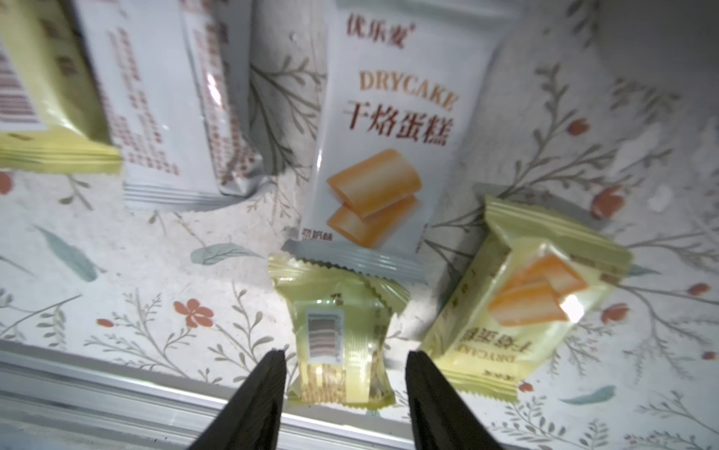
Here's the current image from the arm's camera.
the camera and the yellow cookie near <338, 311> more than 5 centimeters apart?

Yes.

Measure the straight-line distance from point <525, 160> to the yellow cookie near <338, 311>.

8.4 centimeters.

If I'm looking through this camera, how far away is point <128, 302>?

12.2 centimeters.

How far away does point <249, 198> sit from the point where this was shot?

7.7 centimeters.

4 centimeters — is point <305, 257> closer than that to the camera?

No.

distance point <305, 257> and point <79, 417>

21.2 centimeters.

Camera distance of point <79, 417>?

16.7 centimeters.

